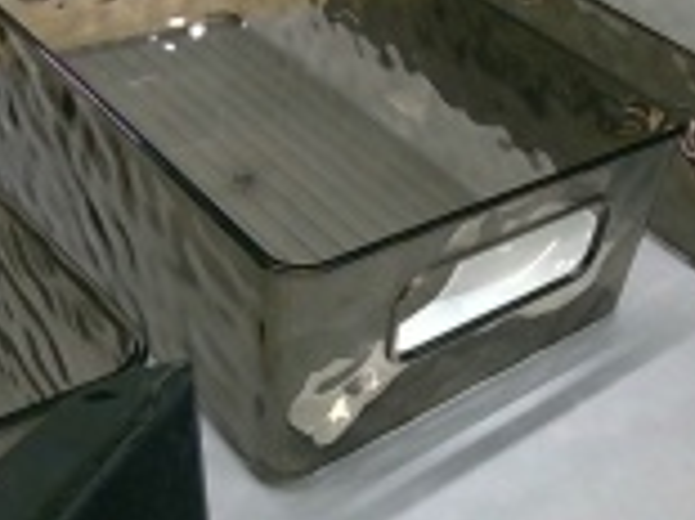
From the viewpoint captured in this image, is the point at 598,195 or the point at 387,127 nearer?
the point at 598,195

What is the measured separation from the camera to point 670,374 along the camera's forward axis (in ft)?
1.035

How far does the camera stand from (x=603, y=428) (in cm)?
29.4

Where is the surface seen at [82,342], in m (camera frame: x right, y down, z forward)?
(-0.057, 0.019, 0.222)

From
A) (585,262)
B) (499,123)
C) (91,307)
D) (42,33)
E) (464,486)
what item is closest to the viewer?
(91,307)

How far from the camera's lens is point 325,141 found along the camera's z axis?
1.338ft

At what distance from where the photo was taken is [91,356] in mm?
219

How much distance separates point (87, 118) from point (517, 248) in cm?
13.2

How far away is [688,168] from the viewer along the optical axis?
35.7 cm

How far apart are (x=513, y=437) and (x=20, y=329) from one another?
0.456ft

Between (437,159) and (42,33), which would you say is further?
(42,33)

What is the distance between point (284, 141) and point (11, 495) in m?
0.337

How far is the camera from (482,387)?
303mm

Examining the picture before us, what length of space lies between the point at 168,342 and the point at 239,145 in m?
0.130

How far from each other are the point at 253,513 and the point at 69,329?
0.070 meters

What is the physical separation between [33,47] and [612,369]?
200mm

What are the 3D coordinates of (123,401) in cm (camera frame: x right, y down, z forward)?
(-2.0, 1.3, 9.0)

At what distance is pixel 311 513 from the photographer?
0.260m

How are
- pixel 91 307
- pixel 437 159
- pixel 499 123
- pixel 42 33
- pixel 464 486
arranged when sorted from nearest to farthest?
pixel 91 307
pixel 464 486
pixel 499 123
pixel 437 159
pixel 42 33

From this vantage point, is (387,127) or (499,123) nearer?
(499,123)

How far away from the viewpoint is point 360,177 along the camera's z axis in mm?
389

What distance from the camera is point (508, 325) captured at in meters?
0.291

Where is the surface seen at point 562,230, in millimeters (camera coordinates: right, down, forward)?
(69, -9, 305)
